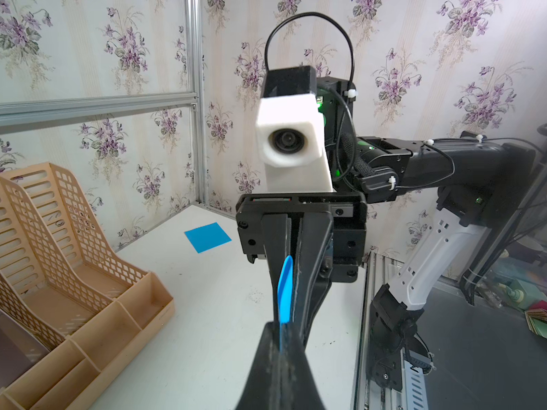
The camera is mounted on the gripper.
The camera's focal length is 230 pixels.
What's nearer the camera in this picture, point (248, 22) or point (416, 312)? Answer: Point (416, 312).
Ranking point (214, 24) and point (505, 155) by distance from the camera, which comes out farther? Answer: Point (214, 24).
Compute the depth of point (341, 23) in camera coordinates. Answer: 62.0 centimetres.
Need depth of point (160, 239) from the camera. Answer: 77.0 centimetres.
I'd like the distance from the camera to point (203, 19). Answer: 76.1 centimetres.
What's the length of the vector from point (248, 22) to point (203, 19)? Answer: 16.4 centimetres.
